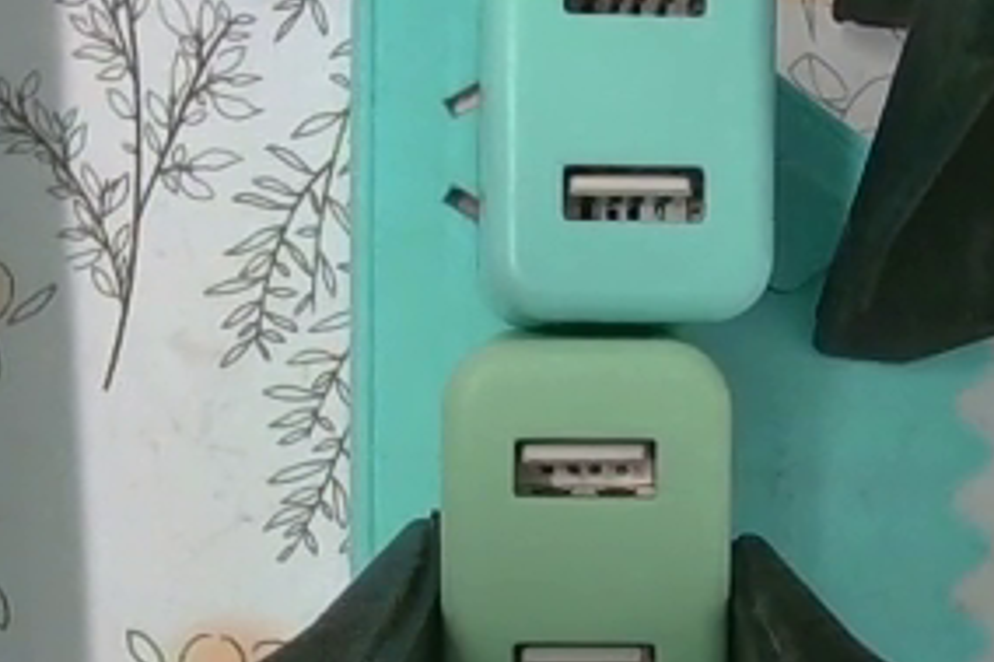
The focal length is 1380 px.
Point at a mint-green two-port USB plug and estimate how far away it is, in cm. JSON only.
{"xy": [628, 92], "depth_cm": 12.0}
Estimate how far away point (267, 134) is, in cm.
18.7
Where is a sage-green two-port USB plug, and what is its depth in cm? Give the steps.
Pixel: (589, 467)
Opposite edges: (442, 562), (726, 562)
Size in pixels = 726 − 442 = 284 px
True size ≈ 2.5 cm
Depth = focal length × true size / size in pixels = 1380 × 2.5 / 284 = 12.1 cm
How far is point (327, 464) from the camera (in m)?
0.192
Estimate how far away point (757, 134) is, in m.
0.121
